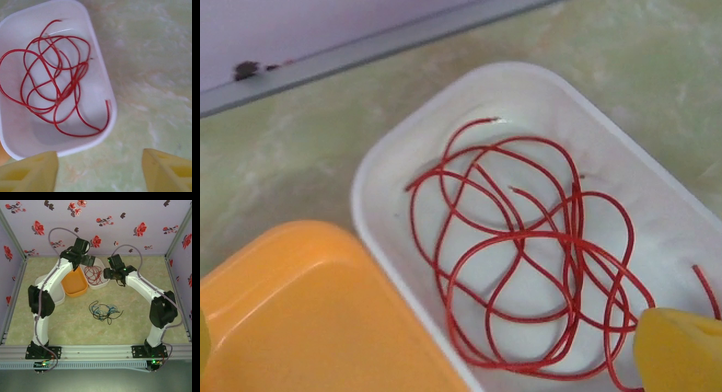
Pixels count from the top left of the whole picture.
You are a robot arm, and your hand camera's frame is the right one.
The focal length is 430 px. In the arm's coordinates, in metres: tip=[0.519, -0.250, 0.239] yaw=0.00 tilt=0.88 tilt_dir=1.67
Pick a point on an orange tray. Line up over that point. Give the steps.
Orange tray: at (316, 333)
Spot straight below the gripper: (457, 324)
Error right in the picture ≈ -0.100 m
Error up in the picture ≈ -0.007 m
Picture right, in the arm's axes = (cos(yaw), sin(yaw)) = (cos(0.00), sin(0.00)) = (1.000, 0.000)
Picture up, in the arm's axes = (-sin(yaw), cos(yaw)) = (0.000, 1.000)
Move = error right * picture right + error up * picture up = -0.100 * (1.000, 0.000) + (-0.007) * (0.000, 1.000) = (-0.100, -0.007) m
Goal = tip + move = (0.519, -0.250) + (-0.100, -0.007) = (0.419, -0.257) m
Length of the move = sqrt((-0.100)^2 + (-0.007)^2) = 0.100 m
Already lined up (within 0.02 m)? 0.100 >= 0.02, so no
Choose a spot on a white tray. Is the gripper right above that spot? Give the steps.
White tray: at (362, 199)
Spot straight below the gripper: (457, 324)
Error right in the picture ≈ -0.056 m
Error up in the picture ≈ 0.072 m
Picture right, in the arm's axes = (cos(yaw), sin(yaw)) = (cos(0.00), sin(0.00)) = (1.000, 0.000)
Picture up, in the arm's axes = (-sin(yaw), cos(yaw)) = (0.000, 1.000)
Move = error right * picture right + error up * picture up = -0.056 * (1.000, 0.000) + 0.072 * (0.000, 1.000) = (-0.056, 0.072) m
Goal = tip + move = (0.519, -0.250) + (-0.056, 0.072) = (0.463, -0.178) m
Length of the move = sqrt((-0.056)^2 + 0.072^2) = 0.091 m
Lined up (within 0.02 m)? 0.091 >= 0.02, so no
